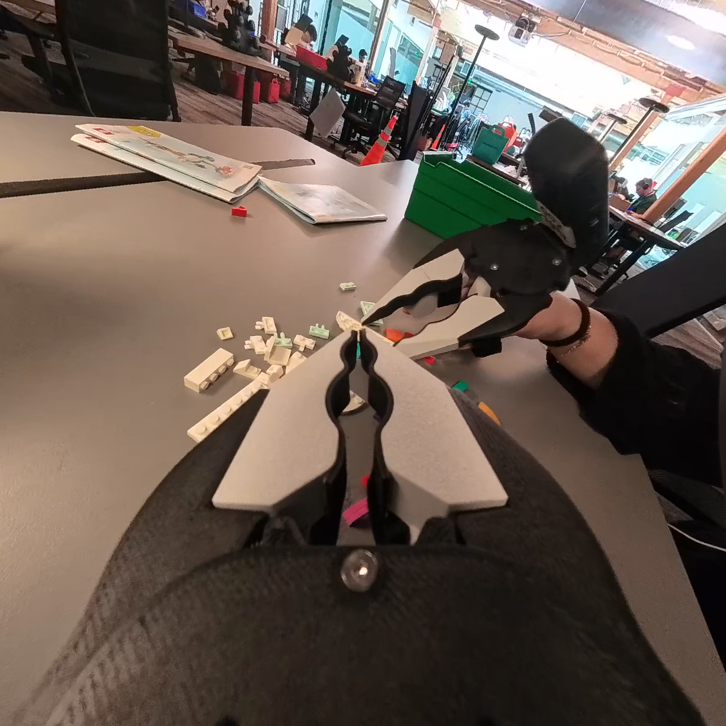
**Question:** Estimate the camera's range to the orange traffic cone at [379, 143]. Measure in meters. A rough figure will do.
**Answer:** 3.35

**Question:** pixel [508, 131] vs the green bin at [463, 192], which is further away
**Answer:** pixel [508, 131]

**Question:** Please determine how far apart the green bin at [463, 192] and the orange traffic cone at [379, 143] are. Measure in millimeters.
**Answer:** 3565

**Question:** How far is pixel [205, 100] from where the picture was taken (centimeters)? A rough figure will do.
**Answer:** 386

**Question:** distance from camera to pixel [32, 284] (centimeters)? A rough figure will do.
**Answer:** 20

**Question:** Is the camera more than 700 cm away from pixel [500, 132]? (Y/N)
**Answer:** N.

